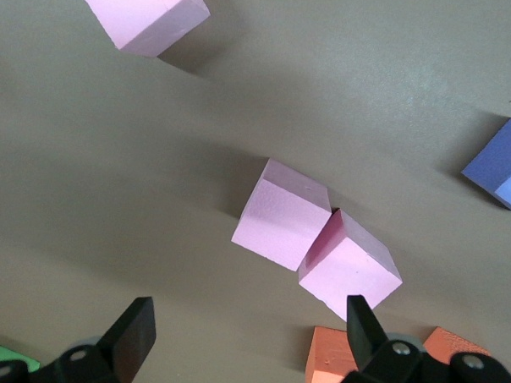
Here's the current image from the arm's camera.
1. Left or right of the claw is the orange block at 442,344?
Right
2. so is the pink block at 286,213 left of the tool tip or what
Nope
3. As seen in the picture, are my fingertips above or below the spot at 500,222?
Below
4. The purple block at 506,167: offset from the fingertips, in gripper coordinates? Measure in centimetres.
18.2 cm to the right / 6.1 cm up / 7.8 cm forward
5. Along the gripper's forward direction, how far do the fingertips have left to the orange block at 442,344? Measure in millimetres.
138 mm
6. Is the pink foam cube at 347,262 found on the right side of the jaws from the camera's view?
Yep
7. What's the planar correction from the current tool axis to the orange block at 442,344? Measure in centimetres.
17.9 cm to the right / 11.7 cm down
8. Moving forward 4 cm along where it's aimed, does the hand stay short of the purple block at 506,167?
Yep
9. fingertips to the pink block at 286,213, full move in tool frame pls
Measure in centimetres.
2.2 cm to the right / 2.5 cm up / 9.0 cm forward
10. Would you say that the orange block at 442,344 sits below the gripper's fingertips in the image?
Yep
